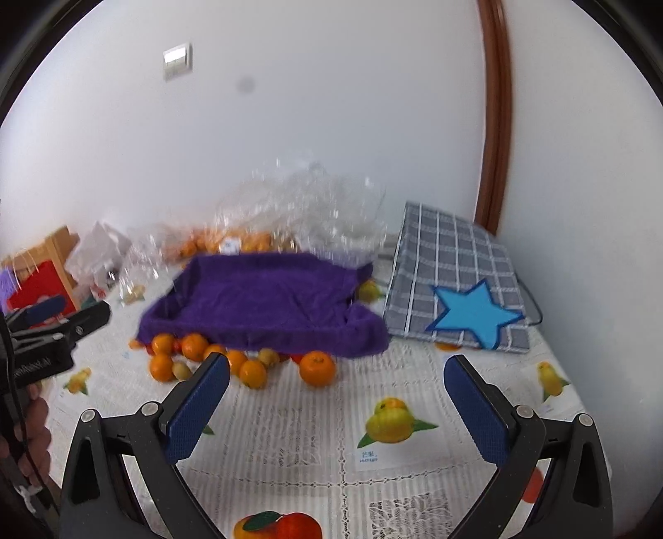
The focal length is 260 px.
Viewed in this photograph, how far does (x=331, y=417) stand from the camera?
9.98 inches

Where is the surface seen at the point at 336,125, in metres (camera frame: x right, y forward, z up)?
(0.000, 0.512, 0.363)

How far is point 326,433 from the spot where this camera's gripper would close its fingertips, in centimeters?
16.3

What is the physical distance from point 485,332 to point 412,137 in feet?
1.549

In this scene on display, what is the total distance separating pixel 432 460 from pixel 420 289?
0.892 ft

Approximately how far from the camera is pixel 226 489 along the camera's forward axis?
17.2cm

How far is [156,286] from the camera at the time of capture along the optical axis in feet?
1.497

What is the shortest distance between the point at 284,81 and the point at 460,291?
0.580 m

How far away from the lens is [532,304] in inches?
17.42

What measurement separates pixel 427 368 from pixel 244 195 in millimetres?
518

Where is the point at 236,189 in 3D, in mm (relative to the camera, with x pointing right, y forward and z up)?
(-232, 536, 217)

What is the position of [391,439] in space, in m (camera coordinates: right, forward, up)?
(0.058, 0.225, -0.163)

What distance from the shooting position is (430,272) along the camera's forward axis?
0.433m

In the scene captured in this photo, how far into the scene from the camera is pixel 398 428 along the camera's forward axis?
0.236 metres

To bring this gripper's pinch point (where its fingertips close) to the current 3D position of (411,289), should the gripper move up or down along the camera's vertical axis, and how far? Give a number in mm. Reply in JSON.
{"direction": "up", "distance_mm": 26}

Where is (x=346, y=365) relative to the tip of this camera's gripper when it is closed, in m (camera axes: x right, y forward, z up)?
(0.012, 0.186, -0.069)

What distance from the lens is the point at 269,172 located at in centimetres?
56.7

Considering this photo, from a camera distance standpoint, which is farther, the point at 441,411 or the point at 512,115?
the point at 512,115

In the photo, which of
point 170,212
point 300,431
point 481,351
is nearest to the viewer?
point 300,431

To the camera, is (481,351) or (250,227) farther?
(250,227)

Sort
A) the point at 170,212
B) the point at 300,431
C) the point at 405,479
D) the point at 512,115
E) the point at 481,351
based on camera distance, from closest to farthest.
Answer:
1. the point at 405,479
2. the point at 300,431
3. the point at 481,351
4. the point at 512,115
5. the point at 170,212

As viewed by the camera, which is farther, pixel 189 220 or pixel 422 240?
pixel 189 220

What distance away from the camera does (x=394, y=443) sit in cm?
22.2

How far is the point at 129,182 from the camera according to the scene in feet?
1.748

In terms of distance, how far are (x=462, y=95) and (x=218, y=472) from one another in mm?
833

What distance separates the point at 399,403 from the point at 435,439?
0.061m

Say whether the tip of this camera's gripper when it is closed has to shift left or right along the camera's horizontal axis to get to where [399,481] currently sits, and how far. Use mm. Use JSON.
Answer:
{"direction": "right", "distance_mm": 59}
